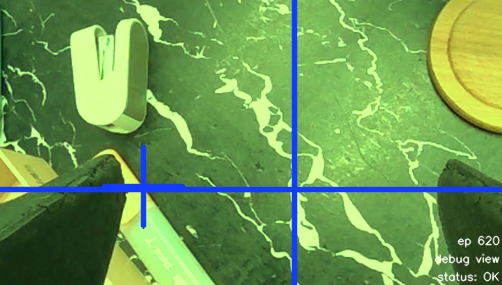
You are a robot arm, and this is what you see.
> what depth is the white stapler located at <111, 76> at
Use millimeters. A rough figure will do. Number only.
303
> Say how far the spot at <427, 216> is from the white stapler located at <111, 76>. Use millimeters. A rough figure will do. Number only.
189
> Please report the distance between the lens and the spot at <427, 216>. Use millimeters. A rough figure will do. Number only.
273
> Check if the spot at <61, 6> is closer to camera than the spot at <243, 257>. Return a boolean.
false
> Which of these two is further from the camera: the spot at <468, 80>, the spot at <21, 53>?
spot at <21, 53>
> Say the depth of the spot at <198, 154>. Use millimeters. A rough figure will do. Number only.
309
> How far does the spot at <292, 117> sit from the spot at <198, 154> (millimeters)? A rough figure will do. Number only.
58
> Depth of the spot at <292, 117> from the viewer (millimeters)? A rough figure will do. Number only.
300
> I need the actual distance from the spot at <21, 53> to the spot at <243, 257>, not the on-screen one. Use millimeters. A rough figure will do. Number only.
198
